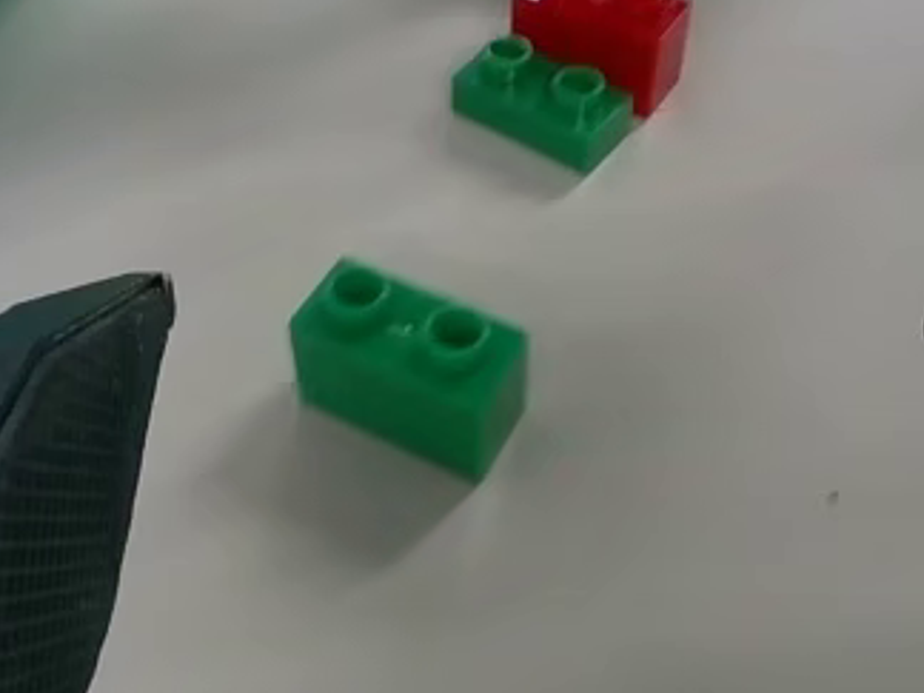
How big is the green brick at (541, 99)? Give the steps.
Actual size ≈ 3.4 cm
Edge pixels: (469, 64), (623, 138)
Size in the image = √((623 − 469)² + (138 − 64)²) = 171 px
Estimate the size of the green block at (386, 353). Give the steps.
Actual size ≈ 3.6 cm
Edge pixels: (298, 312), (517, 415)
Size in the image = √((517 − 298)² + (415 − 312)²) = 242 px
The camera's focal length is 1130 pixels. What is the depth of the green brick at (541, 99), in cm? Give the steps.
Distance from the camera = focal length × actual size ÷ size in the image = 1130 × 3.4 ÷ 171 = 22.5 cm
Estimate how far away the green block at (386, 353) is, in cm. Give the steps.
Distance from the camera = focal length × actual size ÷ size in the image = 1130 × 3.6 ÷ 242 = 16.8 cm
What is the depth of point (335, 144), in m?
0.224
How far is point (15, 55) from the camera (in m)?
0.241
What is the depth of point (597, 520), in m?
0.166
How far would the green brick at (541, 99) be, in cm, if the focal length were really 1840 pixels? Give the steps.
Distance from the camera = focal length × actual size ÷ size in the image = 1840 × 3.4 ÷ 171 = 36.6 cm
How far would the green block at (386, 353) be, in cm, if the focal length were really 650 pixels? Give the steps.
Distance from the camera = focal length × actual size ÷ size in the image = 650 × 3.6 ÷ 242 = 9.7 cm
